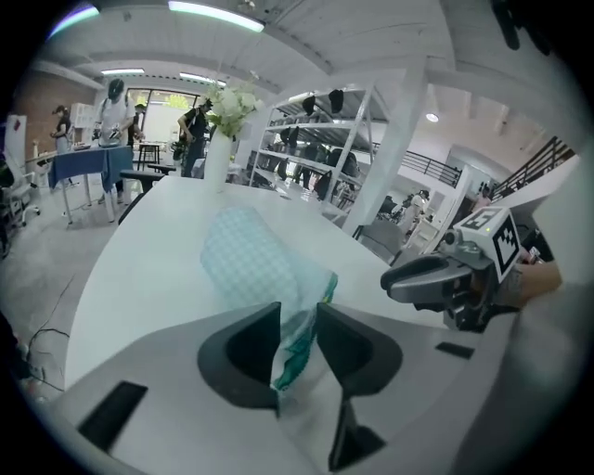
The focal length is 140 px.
farther one between point (373, 295) and the vase - the vase
